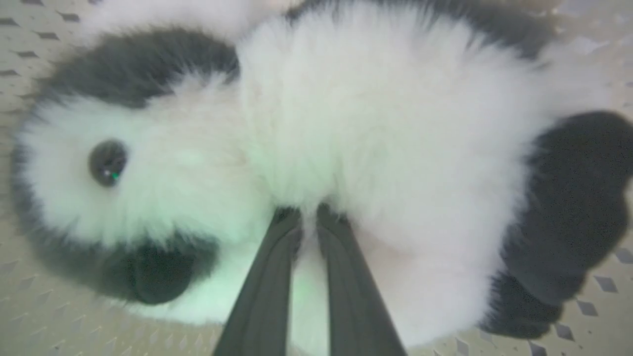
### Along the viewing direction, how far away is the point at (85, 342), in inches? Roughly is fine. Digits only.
5

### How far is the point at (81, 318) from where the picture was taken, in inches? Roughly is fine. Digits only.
6

